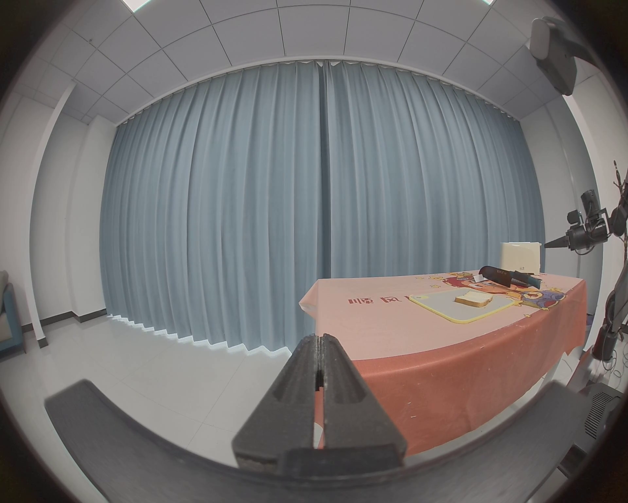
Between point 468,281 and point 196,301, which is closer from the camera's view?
point 468,281

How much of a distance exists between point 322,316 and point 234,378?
45.22 inches

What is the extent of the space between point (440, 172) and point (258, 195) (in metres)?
1.56

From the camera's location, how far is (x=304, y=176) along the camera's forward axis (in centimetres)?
122.6

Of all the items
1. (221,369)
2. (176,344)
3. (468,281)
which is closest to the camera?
(468,281)

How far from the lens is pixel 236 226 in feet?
4.20

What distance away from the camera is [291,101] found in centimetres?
119.6

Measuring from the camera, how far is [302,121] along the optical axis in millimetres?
1216

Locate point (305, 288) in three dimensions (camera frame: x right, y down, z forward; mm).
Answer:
(-64, 286, 1267)

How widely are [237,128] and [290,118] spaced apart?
493 mm

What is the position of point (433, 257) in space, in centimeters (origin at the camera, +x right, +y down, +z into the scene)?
(100.8, 5.4, 126.0)

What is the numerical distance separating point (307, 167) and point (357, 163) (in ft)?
1.27

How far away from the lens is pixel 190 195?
1.26 meters

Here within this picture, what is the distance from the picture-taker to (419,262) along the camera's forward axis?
1.25m

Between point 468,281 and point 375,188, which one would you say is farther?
point 375,188

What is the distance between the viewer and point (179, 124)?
1.21m

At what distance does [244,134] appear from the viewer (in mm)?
1222

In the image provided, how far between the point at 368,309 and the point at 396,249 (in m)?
1.03

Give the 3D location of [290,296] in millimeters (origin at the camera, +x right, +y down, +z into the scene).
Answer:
(-175, 351, 1267)

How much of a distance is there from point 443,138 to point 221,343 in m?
2.85

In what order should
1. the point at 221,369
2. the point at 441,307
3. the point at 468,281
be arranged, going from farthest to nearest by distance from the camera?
the point at 221,369 → the point at 468,281 → the point at 441,307

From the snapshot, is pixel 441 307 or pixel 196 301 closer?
pixel 441 307

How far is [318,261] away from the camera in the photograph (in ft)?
4.01
